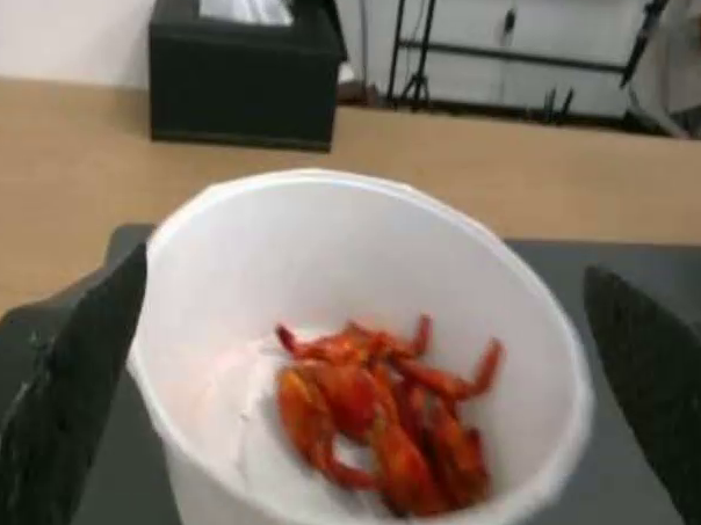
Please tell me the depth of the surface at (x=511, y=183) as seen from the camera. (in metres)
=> roughly 0.660 m
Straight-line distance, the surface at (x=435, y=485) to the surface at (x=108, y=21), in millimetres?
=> roughly 564 mm
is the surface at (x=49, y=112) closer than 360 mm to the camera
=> no
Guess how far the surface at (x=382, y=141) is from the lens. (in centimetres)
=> roughly 68.2 cm
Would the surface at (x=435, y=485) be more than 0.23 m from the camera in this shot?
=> yes
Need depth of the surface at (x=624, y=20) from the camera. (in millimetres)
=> roughly 3308 mm
